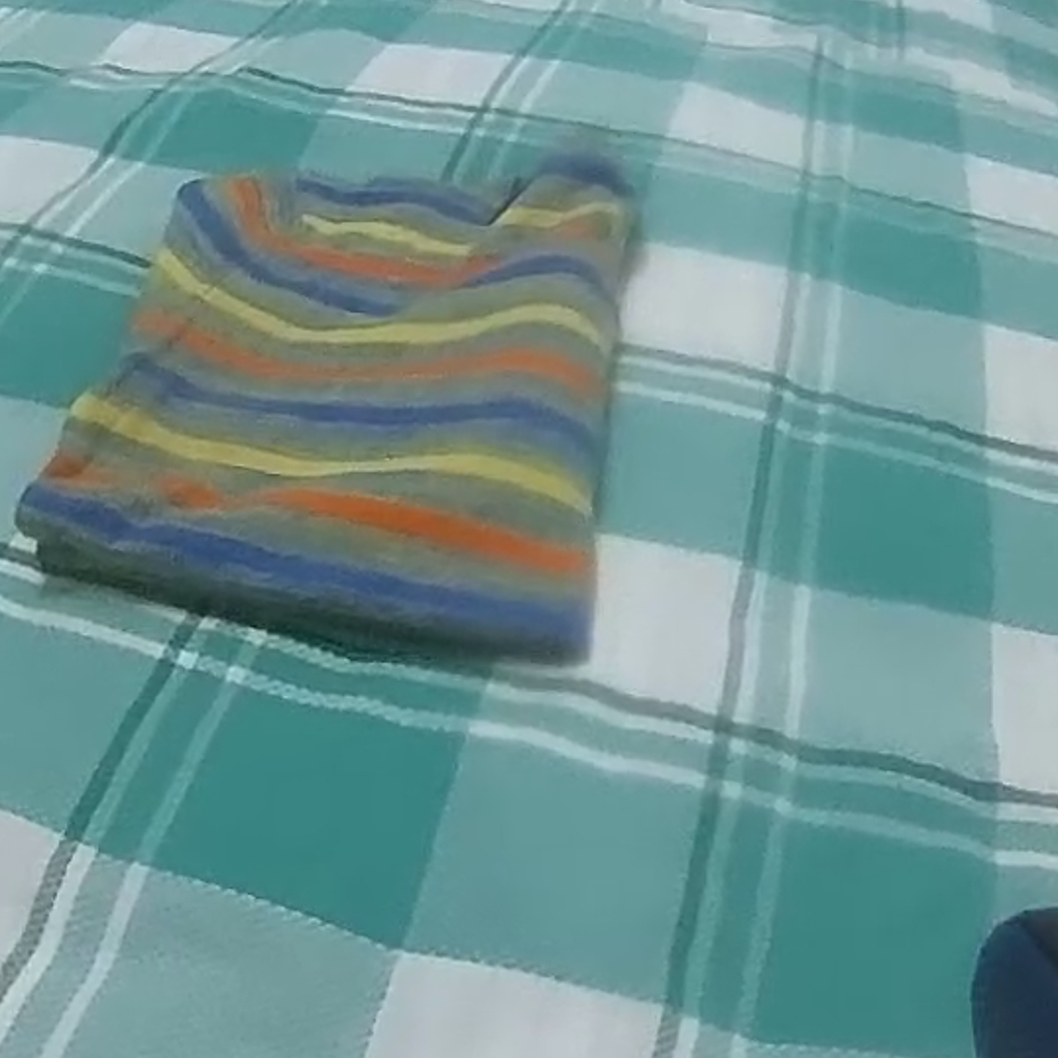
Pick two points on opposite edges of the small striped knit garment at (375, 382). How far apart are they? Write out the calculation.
Real size ≈ 17.3 cm
Opposite edges: (127, 354), (606, 408)
Apparent size = √((606 - 127)² + (408 - 354)²) = 482 px
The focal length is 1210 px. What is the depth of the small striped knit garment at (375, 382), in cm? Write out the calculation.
Depth = focal length × real size / apparent size = 1210 × 17.3 / 482 = 43.4 cm
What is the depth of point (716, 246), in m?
0.529
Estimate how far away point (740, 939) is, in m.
0.318
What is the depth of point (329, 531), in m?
0.382
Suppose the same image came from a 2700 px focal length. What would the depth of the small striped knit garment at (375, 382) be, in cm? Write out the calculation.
Depth = focal length × real size / apparent size = 2700 × 17.3 / 482 = 96.9 cm
